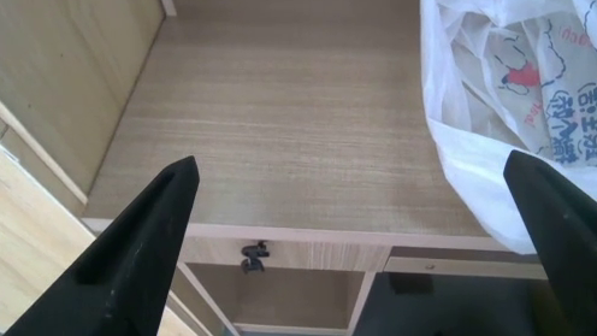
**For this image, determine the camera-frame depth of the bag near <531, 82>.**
498 millimetres

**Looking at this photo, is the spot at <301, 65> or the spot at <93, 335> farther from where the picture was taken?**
The spot at <301, 65>

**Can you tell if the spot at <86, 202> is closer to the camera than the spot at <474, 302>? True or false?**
True

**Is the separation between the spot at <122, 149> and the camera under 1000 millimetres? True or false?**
True

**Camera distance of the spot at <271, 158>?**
436 millimetres

